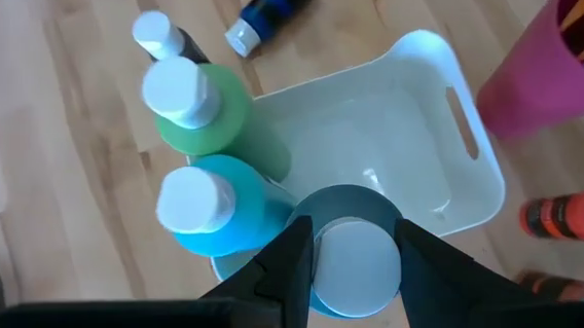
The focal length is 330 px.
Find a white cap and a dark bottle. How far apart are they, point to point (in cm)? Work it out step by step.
White cap: pixel (197, 194), depth ≈ 13.3 cm
Dark bottle: pixel (162, 38), depth ≈ 22.2 cm
Difference in the image plane ≈ 11.5 cm
Depth difference = 22.2 − 13.3 = 8.9 cm
Distance = √(difference in the image plane² + depth difference²) = √(11.5² + 8.9²) = 14.5 cm
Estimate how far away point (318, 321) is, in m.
0.281
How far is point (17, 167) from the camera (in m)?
0.319
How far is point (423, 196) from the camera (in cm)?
28.9
